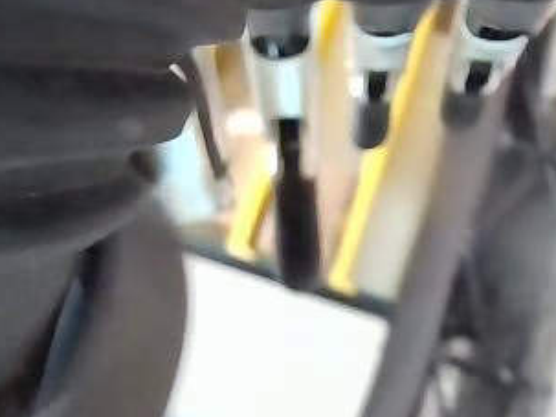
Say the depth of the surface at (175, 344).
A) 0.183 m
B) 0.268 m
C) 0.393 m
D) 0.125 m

D)

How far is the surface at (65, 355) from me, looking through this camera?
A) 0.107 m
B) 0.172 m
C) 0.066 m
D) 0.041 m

A)

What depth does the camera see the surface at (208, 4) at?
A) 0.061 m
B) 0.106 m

A)

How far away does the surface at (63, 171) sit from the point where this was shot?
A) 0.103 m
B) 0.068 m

B)

